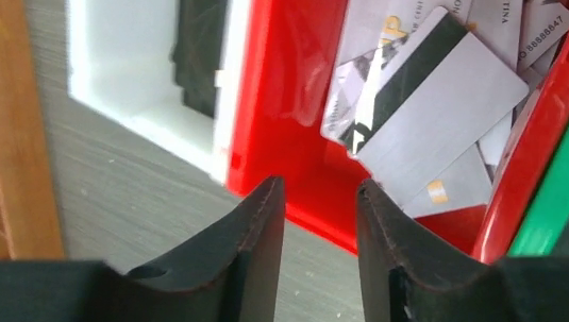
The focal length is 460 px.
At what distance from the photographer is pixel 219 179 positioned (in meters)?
0.218

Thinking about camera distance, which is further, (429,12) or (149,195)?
(149,195)

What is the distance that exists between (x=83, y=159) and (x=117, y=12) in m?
0.222

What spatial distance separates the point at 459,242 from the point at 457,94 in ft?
0.250

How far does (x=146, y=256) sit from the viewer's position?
434 mm

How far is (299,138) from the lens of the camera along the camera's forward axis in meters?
0.237

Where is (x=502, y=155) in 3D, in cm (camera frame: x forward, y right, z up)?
(19.3, 9.5, 0.2)

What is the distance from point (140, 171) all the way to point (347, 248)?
22.4 cm

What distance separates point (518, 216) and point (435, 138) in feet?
0.237

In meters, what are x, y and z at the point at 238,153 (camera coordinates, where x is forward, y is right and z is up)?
(0.206, -0.020, 0.004)

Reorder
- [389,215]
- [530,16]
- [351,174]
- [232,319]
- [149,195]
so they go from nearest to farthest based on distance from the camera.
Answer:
[232,319] < [389,215] < [530,16] < [351,174] < [149,195]

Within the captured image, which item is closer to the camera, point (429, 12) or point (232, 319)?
point (232, 319)

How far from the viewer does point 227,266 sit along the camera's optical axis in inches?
3.15

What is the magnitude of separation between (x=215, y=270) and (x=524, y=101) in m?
0.160

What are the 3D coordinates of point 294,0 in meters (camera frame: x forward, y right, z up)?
(0.181, 0.004, 0.064)

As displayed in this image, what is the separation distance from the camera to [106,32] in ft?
0.860

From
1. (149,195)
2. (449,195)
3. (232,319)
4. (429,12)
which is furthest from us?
(149,195)

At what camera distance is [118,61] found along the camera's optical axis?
0.905 feet

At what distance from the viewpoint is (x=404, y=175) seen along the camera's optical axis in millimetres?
226

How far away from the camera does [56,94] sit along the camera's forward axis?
43.2 cm

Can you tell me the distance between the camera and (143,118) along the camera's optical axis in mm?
301

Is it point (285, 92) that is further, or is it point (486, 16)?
point (285, 92)

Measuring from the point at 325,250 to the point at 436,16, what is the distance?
170mm
